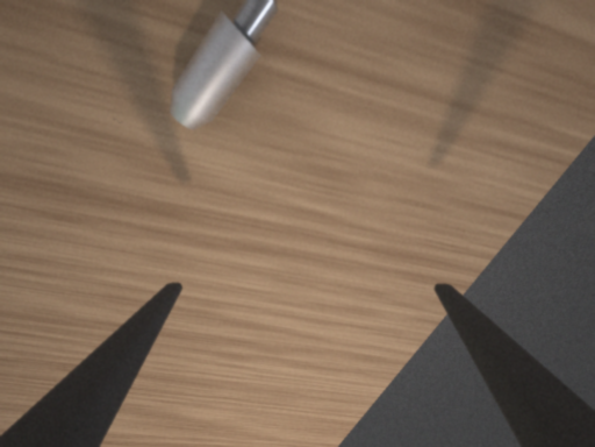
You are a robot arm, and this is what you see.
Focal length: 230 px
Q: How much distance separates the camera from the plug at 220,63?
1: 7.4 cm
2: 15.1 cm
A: 1: 7.4 cm
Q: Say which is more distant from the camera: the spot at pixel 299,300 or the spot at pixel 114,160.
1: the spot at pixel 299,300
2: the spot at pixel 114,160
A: 1: the spot at pixel 299,300
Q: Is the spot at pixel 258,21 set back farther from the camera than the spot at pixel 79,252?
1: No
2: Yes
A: 1: No
